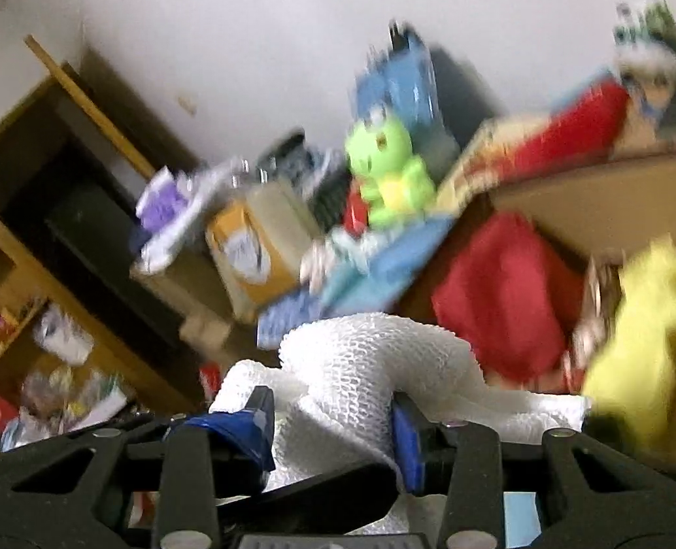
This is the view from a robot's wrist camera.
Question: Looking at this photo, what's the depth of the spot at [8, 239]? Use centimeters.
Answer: 200.8 cm or so.

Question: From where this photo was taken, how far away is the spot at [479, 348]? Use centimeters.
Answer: Roughly 33.9 cm.

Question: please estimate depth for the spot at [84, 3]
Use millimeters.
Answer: About 1456 mm.

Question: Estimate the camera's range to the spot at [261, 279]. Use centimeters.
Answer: The spot at [261, 279] sits about 90.4 cm away.

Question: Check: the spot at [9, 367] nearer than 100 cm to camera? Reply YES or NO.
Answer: NO.

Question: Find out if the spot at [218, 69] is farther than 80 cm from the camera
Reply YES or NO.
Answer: YES.

